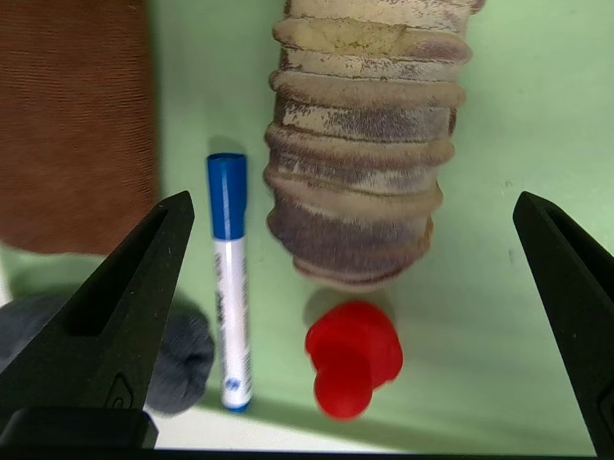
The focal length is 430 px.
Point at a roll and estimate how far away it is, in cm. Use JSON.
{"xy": [360, 138], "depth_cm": 14.0}
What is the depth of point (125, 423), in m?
0.061
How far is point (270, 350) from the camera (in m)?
0.235
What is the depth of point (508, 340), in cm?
20.3
